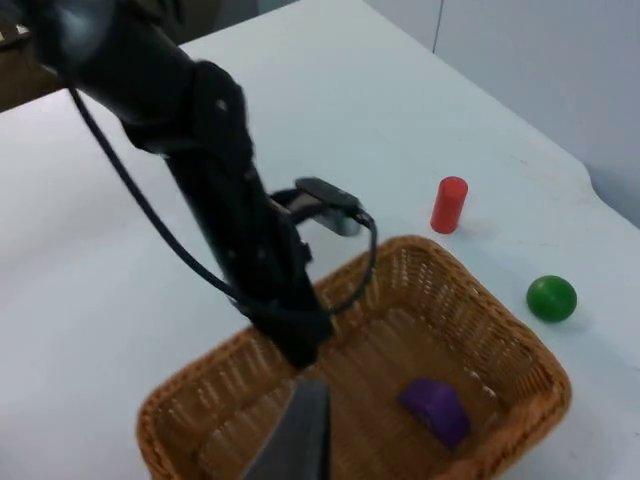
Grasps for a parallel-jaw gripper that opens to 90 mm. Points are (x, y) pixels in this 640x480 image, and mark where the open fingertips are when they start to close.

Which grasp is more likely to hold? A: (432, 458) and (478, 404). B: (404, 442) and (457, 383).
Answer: B

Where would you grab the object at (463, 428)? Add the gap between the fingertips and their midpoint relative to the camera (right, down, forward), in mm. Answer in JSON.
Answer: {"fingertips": [[406, 443], [457, 384]], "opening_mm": 73, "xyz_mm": [97, 133, 522]}

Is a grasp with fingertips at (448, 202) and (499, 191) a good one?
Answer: No

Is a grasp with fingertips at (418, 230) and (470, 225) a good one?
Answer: No

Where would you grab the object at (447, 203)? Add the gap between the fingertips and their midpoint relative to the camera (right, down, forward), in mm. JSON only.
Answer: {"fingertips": [[425, 201], [471, 212]], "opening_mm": 50, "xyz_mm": [139, -55, 656]}

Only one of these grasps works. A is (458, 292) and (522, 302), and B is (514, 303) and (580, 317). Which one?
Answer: B

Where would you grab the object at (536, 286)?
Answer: [[516, 277], [580, 335]]

